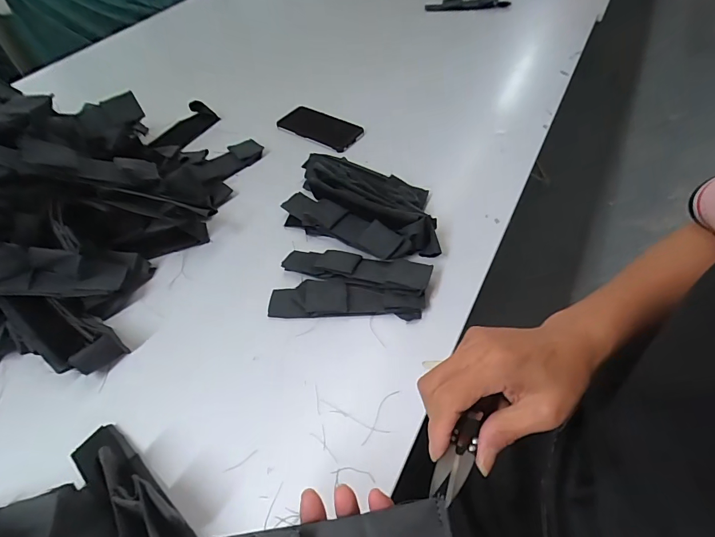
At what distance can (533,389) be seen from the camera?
0.764 feet

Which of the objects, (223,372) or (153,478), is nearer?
(153,478)

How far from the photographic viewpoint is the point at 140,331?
499 mm

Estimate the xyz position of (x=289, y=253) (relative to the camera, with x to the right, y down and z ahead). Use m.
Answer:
(-0.099, -0.022, 0.561)

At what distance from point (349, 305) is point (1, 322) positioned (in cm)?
42.4

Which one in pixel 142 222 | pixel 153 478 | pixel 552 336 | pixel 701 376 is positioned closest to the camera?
pixel 701 376

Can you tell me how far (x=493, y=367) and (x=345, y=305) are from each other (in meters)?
0.269

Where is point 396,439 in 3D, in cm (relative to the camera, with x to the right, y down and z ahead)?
(3.9, 17.3, 39.3)

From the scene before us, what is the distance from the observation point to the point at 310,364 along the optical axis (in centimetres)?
44.9

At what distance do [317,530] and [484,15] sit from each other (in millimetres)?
1201

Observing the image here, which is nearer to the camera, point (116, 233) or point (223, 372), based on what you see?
point (223, 372)

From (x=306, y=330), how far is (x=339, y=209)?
0.625 feet

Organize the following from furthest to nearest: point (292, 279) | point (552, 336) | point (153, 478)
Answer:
1. point (292, 279)
2. point (153, 478)
3. point (552, 336)

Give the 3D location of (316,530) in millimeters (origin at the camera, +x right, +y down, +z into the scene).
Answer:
(-25, 157, 234)

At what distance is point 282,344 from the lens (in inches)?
18.56

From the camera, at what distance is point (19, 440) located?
0.429 meters

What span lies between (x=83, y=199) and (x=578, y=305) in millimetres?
601

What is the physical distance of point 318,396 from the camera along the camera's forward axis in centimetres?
42.5

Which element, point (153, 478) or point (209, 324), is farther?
point (209, 324)

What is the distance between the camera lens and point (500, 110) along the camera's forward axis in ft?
4.578

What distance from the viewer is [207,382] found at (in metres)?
0.454

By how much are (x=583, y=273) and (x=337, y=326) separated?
4.512 feet

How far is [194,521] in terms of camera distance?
0.360 m
